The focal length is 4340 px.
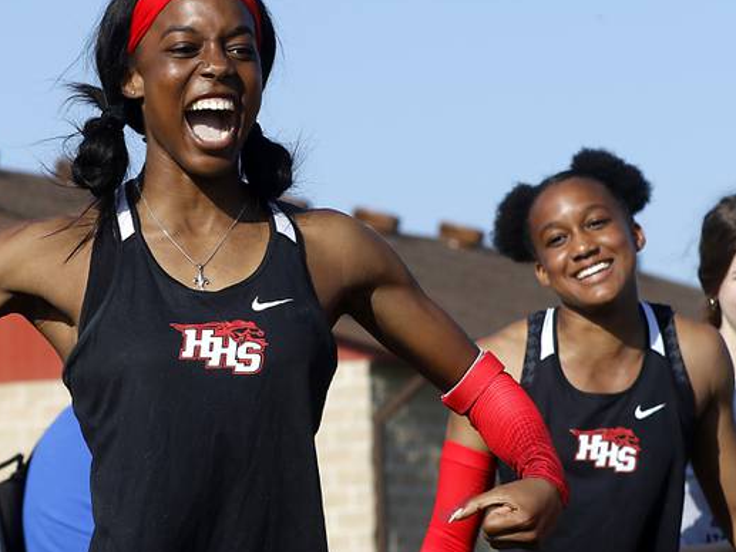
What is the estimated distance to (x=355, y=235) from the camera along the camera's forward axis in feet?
28.7

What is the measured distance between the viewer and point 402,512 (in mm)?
37701

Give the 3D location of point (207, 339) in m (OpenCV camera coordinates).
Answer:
(-0.30, 0.12, 8.19)

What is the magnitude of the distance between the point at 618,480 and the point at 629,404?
286 mm

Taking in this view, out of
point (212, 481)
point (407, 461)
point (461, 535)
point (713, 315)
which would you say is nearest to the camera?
point (212, 481)

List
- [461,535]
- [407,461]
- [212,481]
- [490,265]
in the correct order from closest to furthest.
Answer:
[212,481]
[461,535]
[407,461]
[490,265]

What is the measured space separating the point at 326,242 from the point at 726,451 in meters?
3.20

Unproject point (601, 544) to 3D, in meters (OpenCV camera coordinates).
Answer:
(0.59, 0.68, 11.00)

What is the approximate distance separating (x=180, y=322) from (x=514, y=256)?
458 centimetres

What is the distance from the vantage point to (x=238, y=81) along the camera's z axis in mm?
8488

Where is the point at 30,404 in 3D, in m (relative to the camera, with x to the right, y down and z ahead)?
(-3.12, 1.19, 40.12)

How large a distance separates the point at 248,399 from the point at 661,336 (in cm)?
358

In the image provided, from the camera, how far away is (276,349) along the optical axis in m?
8.21

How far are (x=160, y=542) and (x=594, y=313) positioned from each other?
143 inches

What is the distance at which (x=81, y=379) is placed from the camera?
27.2 feet

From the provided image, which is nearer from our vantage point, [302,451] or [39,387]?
[302,451]

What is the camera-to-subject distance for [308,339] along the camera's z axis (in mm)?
8288

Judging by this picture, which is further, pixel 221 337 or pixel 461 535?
pixel 461 535

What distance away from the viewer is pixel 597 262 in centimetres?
1162

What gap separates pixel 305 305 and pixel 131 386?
0.42 metres

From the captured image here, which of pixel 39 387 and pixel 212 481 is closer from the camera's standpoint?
pixel 212 481

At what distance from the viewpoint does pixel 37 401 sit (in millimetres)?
40026

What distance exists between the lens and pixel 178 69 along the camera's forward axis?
28.0ft
